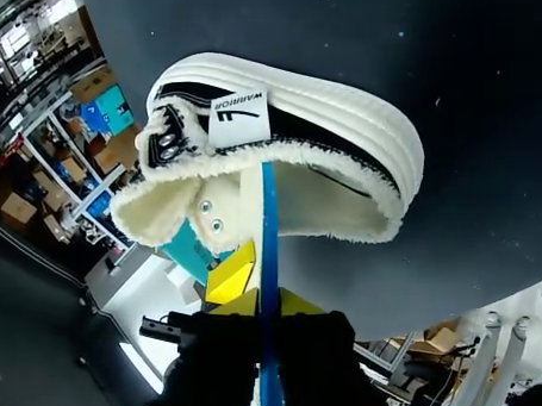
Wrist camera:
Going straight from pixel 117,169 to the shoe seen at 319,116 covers 321 cm.
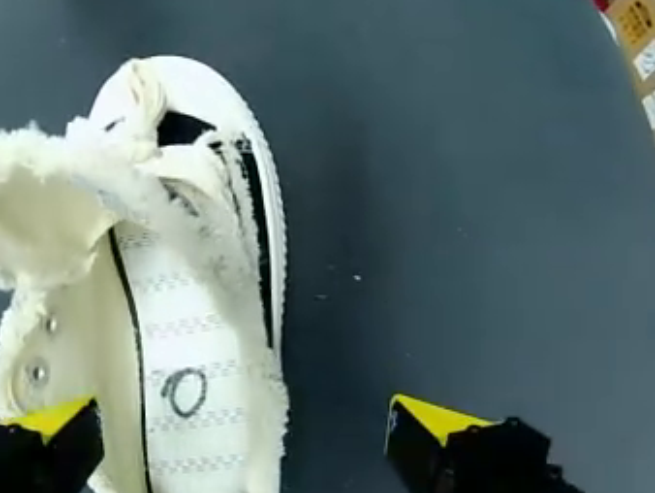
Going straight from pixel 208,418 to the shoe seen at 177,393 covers 2 cm.
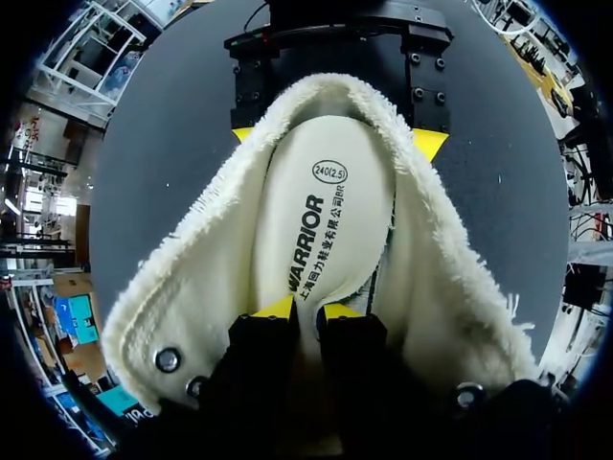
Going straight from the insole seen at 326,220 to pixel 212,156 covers 10 cm.
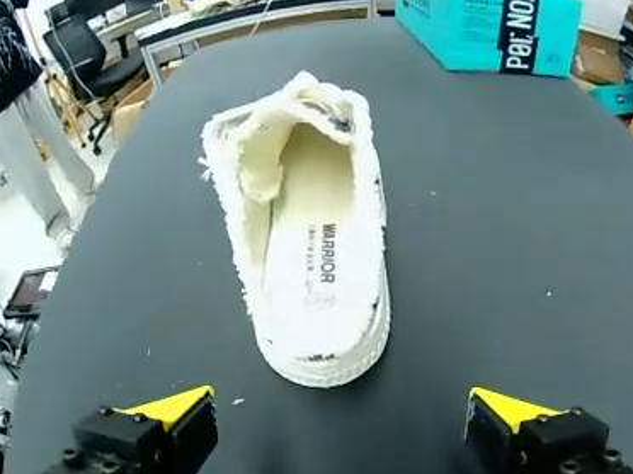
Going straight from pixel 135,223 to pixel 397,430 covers 28 cm.
